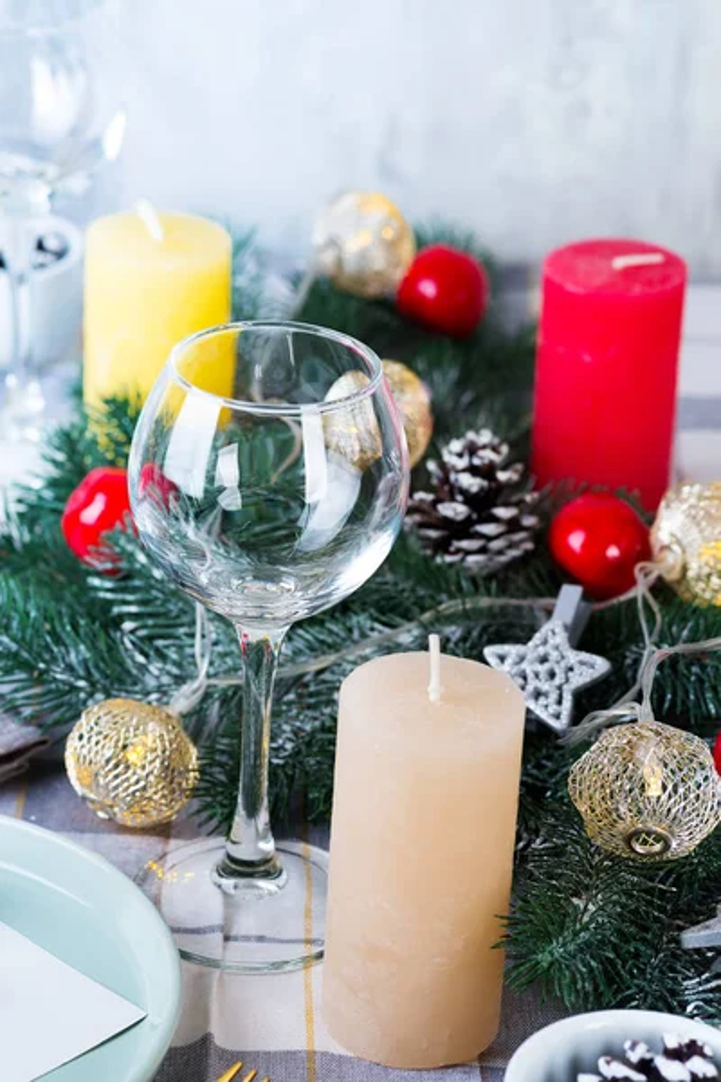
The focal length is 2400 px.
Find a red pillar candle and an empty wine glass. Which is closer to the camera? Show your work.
Red pillar candle: pixel (610, 366), depth ≈ 96.3 cm
Empty wine glass: pixel (265, 561), depth ≈ 72.8 cm
Compare the depths: 72.8 < 96.3
Closer: empty wine glass
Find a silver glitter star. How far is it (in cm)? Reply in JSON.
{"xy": [548, 671], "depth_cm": 79.8}
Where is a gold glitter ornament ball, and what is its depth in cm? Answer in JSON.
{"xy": [132, 761], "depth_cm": 79.3}
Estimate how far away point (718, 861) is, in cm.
75.3
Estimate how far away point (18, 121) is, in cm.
105.6
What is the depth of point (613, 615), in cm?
86.3
